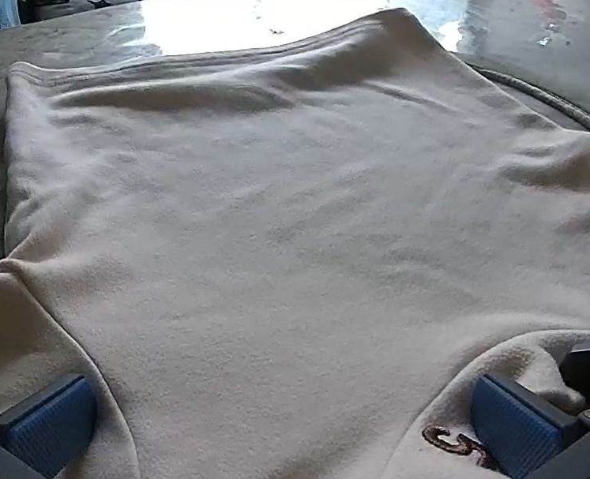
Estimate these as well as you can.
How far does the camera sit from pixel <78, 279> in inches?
Its depth is about 7.2 inches.

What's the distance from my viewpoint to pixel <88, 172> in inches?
Close to 9.7 inches.

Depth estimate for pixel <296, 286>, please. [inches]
Depth: 7.8 inches.

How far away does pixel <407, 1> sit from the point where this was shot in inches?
About 19.8 inches.

